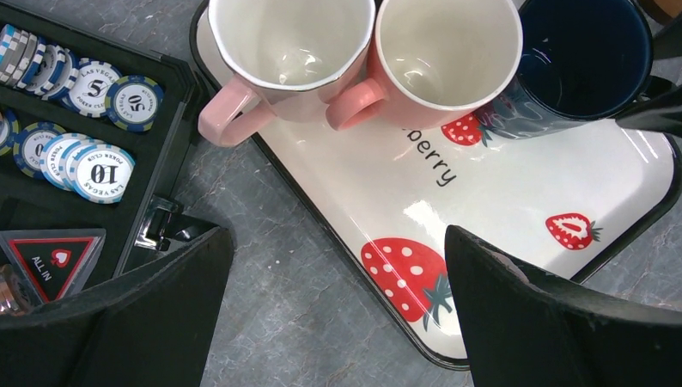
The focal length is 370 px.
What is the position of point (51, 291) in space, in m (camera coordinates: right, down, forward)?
(-0.187, 0.063, 0.238)

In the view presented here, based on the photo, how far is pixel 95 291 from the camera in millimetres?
87

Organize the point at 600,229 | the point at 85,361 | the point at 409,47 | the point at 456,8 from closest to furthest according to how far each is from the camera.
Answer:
the point at 85,361 → the point at 456,8 → the point at 409,47 → the point at 600,229

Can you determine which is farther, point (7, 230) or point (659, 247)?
point (659, 247)

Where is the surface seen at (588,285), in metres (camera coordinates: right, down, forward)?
(0.205, 0.076, 0.306)

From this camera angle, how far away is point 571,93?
289 mm

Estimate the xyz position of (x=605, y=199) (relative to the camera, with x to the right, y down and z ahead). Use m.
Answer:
(0.219, 0.005, 0.305)

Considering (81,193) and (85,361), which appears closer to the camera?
(85,361)

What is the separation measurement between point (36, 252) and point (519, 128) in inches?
13.30

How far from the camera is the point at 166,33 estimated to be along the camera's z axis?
0.296m

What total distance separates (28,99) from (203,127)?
0.138 m

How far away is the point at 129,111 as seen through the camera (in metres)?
0.252

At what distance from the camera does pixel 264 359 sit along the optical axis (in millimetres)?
291

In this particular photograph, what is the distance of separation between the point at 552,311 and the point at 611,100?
23.2 centimetres

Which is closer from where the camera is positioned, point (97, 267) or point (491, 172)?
point (97, 267)

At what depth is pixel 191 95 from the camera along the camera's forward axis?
0.806 ft

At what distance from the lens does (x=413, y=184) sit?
0.299 metres

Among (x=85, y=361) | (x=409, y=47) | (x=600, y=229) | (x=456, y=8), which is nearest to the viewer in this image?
(x=85, y=361)

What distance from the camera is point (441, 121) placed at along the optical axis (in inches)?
8.84

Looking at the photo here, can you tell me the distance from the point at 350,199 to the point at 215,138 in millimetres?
124

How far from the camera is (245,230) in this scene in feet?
0.964

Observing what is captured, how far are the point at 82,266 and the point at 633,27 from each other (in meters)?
0.378

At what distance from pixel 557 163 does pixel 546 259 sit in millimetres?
79
